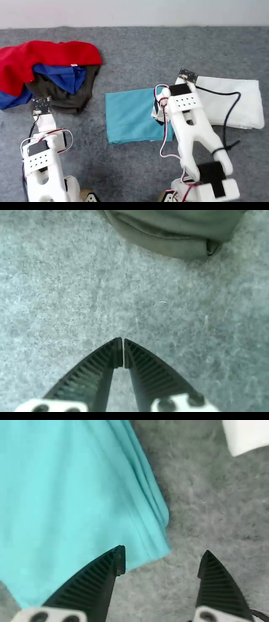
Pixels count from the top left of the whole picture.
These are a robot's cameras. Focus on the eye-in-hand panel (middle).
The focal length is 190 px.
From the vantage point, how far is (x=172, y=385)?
0.088 metres

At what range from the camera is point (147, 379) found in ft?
0.305

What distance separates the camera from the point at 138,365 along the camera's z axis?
0.350 feet

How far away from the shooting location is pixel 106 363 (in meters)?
0.106

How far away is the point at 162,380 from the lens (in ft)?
0.303

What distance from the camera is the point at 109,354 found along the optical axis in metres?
0.115

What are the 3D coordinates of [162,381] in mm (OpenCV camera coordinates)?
(15, 34, 91)

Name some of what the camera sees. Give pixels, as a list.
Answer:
- dark olive shirt (176,231)

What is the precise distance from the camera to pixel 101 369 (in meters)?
0.100

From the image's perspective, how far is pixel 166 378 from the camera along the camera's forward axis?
0.094 m

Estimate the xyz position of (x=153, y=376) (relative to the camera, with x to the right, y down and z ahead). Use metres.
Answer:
(0.011, 0.033, 0.096)
